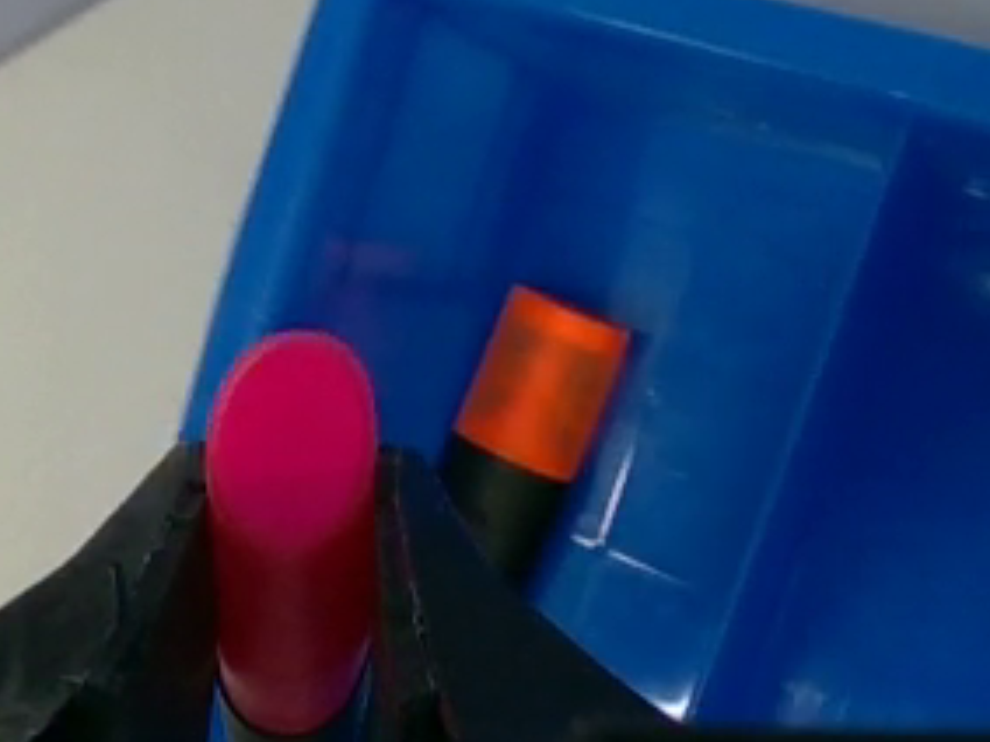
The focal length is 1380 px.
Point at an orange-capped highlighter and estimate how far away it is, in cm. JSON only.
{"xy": [529, 393], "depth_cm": 26.8}
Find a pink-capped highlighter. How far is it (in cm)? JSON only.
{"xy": [292, 505], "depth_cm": 12.8}
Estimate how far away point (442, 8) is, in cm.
22.7
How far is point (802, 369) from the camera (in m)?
0.258
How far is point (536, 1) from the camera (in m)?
0.207
